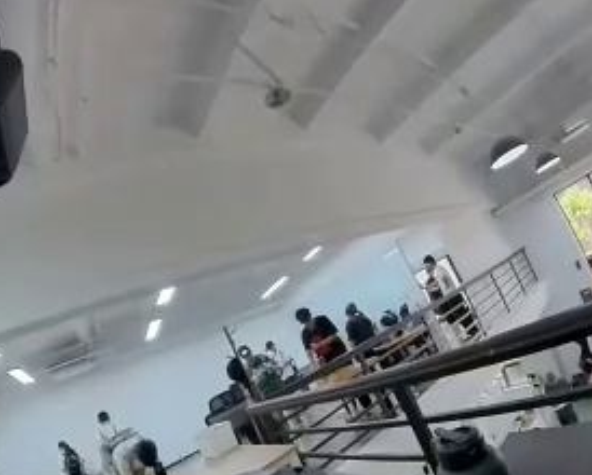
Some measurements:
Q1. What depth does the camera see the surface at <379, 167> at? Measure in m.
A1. I'd say 3.245 metres.

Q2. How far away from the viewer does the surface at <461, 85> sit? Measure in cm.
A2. It's 294.1 centimetres away.

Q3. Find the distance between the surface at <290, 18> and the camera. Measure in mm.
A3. Estimated at 2051 millimetres.

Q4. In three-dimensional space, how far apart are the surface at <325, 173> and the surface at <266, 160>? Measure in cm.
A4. Around 53.8 centimetres, point to point.

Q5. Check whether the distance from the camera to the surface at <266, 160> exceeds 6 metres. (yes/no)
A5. No.

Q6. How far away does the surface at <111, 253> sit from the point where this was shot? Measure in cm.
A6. 213.8 centimetres.

